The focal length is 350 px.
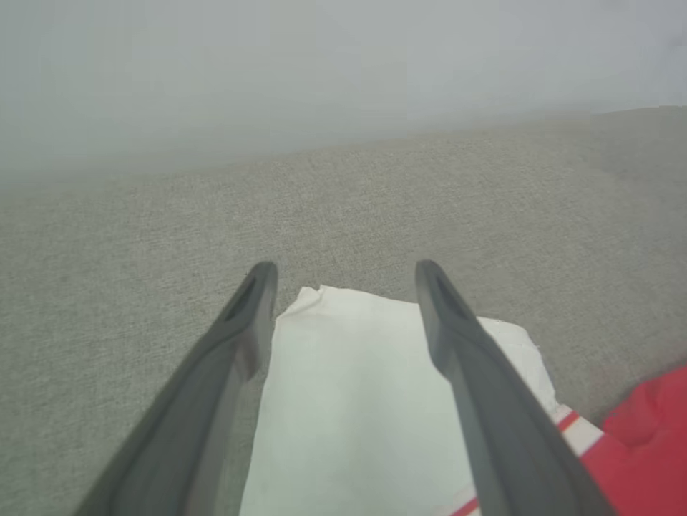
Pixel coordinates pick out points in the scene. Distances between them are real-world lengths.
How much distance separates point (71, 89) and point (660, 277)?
0.512 meters

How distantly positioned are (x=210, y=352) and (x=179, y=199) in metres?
0.204

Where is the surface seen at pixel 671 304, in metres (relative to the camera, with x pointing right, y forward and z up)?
(0.221, 0.221, -0.032)

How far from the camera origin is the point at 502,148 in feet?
1.017

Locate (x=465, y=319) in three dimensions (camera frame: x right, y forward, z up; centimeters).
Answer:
(2.8, 8.1, -1.4)

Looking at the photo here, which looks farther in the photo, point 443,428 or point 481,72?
point 481,72

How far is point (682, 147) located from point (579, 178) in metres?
0.168

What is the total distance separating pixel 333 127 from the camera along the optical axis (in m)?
0.438

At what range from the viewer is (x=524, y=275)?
22.4 cm

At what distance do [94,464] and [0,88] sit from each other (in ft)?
1.128

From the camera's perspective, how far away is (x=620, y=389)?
0.186 metres

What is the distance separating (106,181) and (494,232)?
28.4cm

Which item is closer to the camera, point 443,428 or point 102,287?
point 443,428

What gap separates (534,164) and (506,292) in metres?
0.149

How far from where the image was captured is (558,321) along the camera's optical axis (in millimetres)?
207

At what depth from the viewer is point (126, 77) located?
1.066ft

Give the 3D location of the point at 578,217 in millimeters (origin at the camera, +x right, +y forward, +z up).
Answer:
(182, 260, 31)

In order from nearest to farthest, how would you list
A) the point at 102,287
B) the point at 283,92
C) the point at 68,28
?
the point at 102,287 < the point at 68,28 < the point at 283,92

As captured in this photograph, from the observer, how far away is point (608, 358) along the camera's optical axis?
0.642 ft

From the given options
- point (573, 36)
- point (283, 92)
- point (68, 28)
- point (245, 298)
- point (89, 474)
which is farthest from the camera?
point (573, 36)

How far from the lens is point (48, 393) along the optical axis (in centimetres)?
16.7

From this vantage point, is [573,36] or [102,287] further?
[573,36]

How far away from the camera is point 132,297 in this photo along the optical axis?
20.0cm
